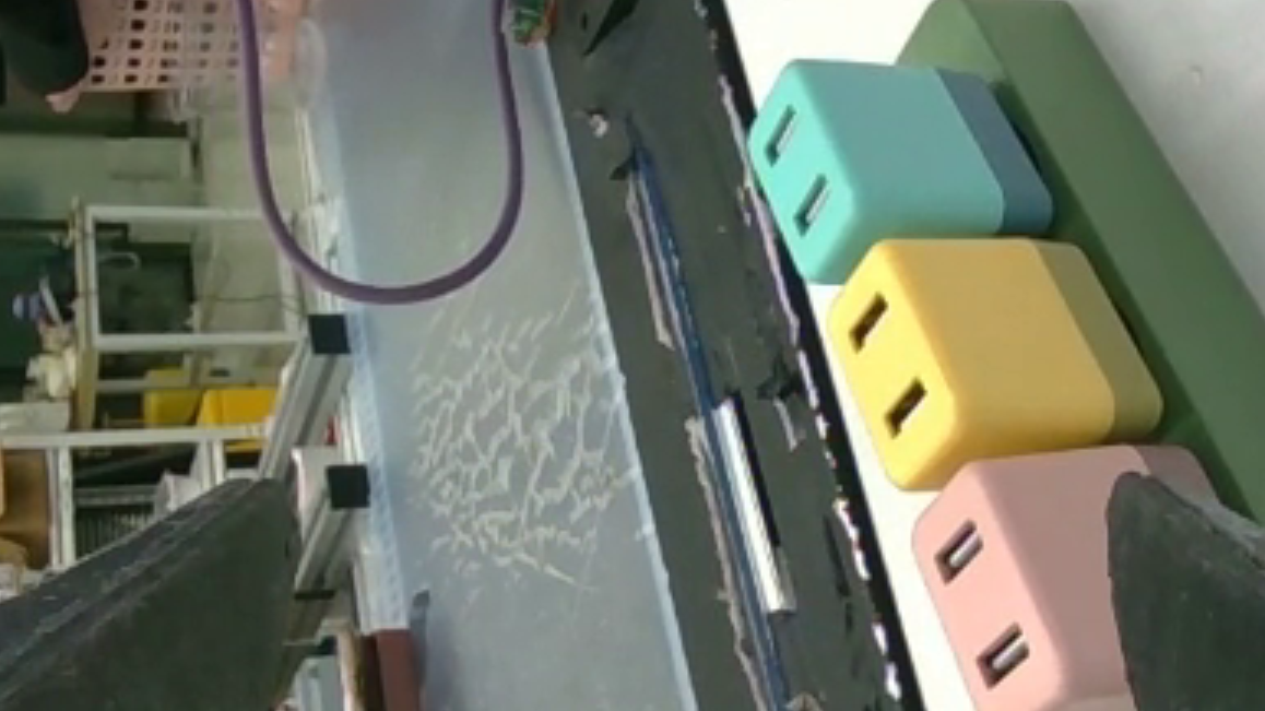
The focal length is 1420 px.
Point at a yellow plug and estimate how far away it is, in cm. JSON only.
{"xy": [978, 339], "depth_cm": 23.1}
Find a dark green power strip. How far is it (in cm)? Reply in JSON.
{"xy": [1250, 421], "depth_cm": 24.2}
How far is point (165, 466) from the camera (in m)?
4.100
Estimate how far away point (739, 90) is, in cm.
45.0
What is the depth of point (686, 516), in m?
0.477
